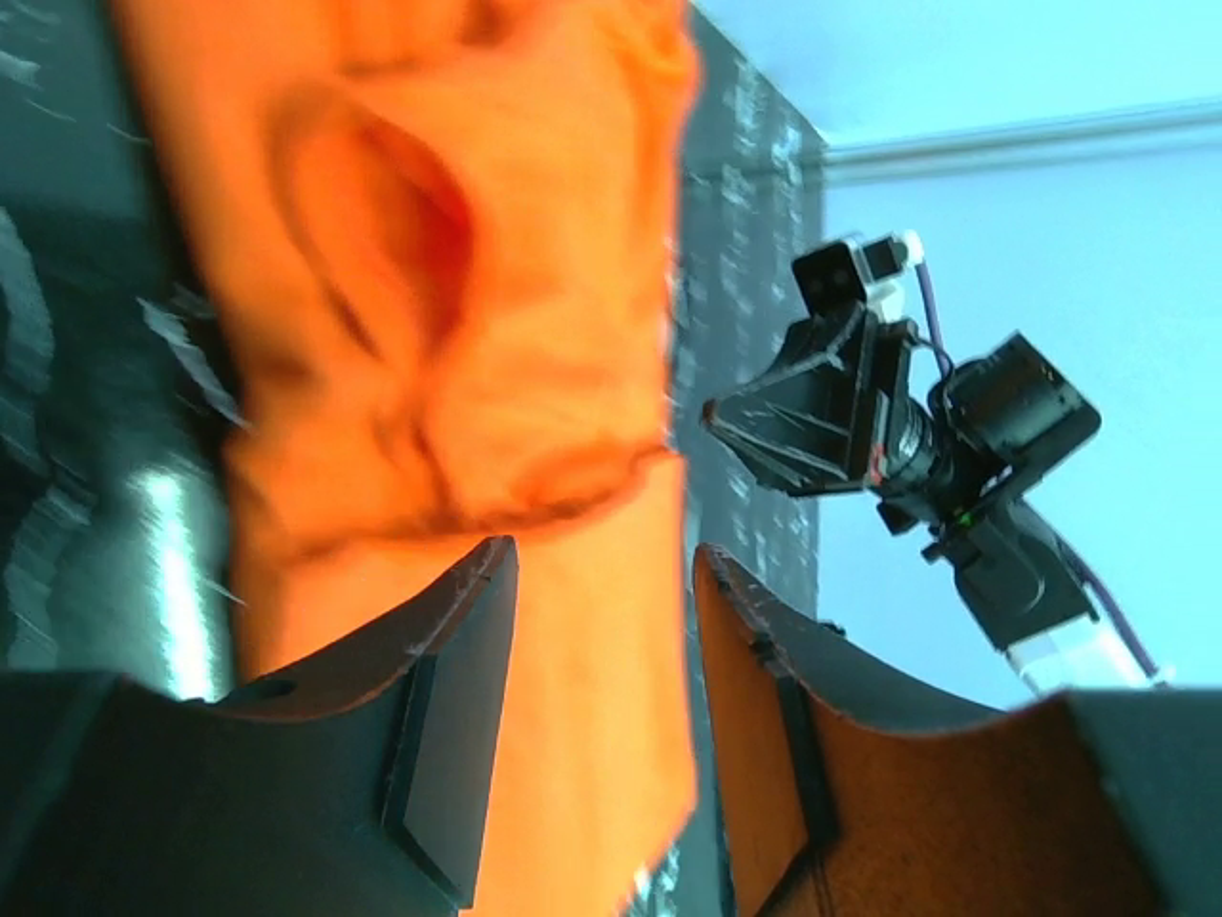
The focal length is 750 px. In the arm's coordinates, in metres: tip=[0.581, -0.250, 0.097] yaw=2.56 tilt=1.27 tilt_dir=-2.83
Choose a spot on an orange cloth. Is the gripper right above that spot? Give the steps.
Orange cloth: at (422, 190)
Going straight down, the gripper lands at: (354, 539)
Error right in the picture ~ 0.017 m
Error up in the picture ~ 0.088 m
Picture right, in the arm's axes = (cos(yaw), sin(yaw)) = (cos(2.56), sin(2.56)) = (-0.836, 0.549)
Picture up, in the arm's axes = (-sin(yaw), cos(yaw)) = (-0.549, -0.836)
Move = error right * picture right + error up * picture up = 0.017 * (-0.836, 0.549) + 0.088 * (-0.549, -0.836) = (-0.063, -0.064) m
Goal = tip + move = (0.581, -0.250) + (-0.063, -0.064) = (0.518, -0.314) m
Distance to move = sqrt((-0.063)**2 + (-0.064)**2) = 0.090 m
Lined up (within 0.02 m)? 0.090 >= 0.02, so no
